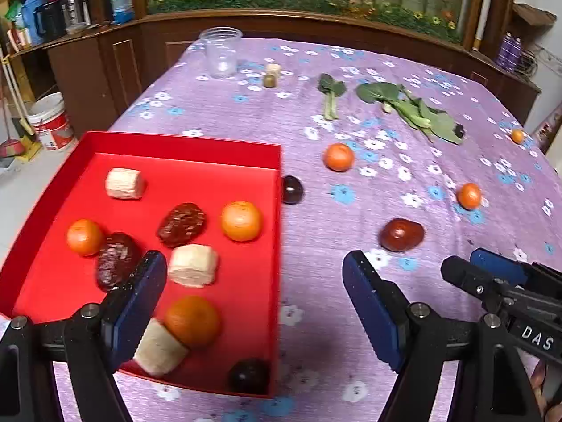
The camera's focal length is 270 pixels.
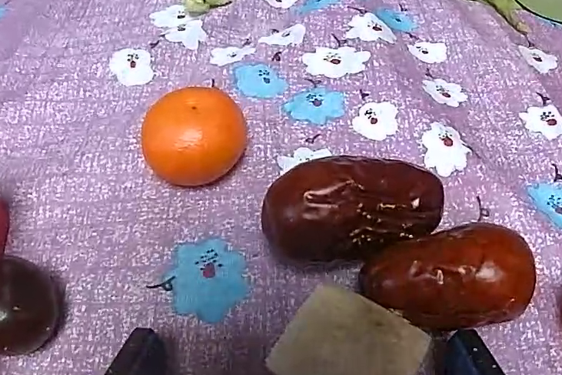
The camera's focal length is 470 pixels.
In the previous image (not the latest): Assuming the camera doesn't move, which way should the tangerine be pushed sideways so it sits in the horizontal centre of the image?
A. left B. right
B
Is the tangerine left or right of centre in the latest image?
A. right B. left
B
